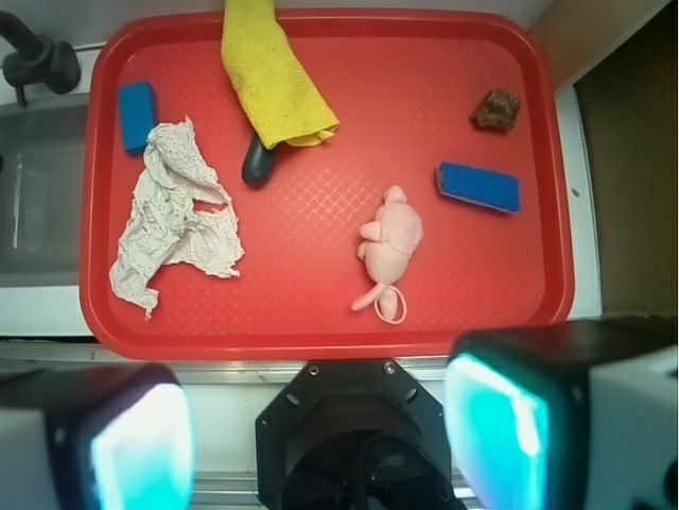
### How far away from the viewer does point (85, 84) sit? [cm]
29.7 centimetres

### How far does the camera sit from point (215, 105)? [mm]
291 millimetres

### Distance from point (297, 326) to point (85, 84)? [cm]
28.8 centimetres

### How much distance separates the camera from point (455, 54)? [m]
0.302 metres

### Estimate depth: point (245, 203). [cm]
28.5 centimetres

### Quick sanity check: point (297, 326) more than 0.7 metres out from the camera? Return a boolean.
false

